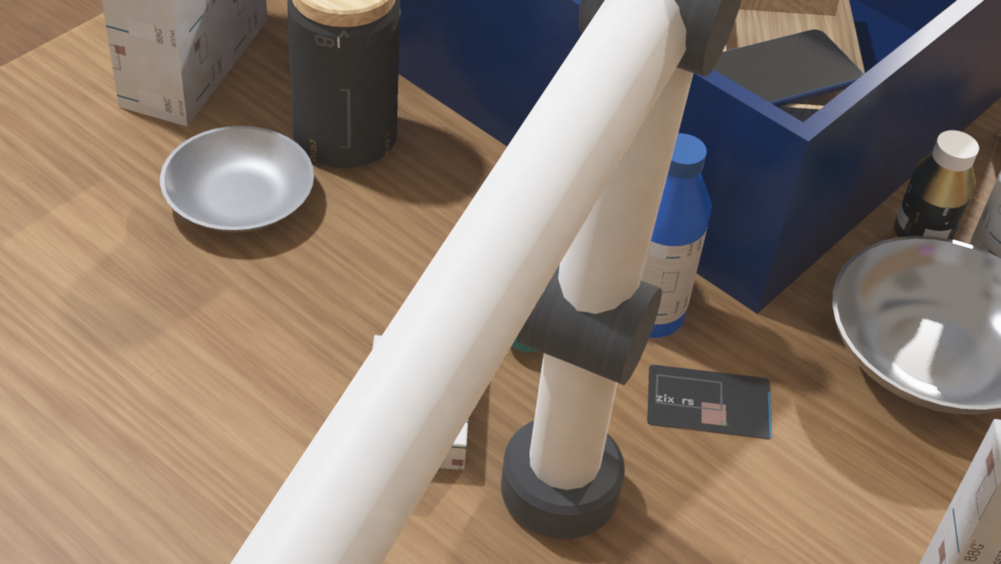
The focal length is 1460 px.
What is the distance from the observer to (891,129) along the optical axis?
1080 mm

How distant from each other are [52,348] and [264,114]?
0.28m

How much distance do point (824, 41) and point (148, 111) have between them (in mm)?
562

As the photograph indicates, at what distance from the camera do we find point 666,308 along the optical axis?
1.03 metres

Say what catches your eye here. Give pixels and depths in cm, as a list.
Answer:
- phone [790, 67]: 119.6 cm
- bottle [939, 189]: 107.2 cm

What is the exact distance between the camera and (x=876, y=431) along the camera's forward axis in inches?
39.79

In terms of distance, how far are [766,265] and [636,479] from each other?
0.19m

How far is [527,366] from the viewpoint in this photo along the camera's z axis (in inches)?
40.50

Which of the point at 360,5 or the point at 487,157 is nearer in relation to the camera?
the point at 360,5

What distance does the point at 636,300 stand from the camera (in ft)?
2.63

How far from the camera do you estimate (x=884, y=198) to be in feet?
3.84

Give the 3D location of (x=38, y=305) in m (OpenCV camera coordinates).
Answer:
(-0.328, 0.017, 1.036)

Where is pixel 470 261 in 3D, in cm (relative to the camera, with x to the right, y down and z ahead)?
(-1.2, -0.8, 57.3)

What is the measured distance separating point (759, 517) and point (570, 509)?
13.5 centimetres

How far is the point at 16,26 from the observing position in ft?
7.50

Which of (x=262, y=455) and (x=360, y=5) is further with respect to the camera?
(x=360, y=5)

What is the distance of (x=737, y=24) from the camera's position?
130.3cm

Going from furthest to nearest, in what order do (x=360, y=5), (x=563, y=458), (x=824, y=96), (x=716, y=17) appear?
(x=824, y=96) → (x=360, y=5) → (x=563, y=458) → (x=716, y=17)
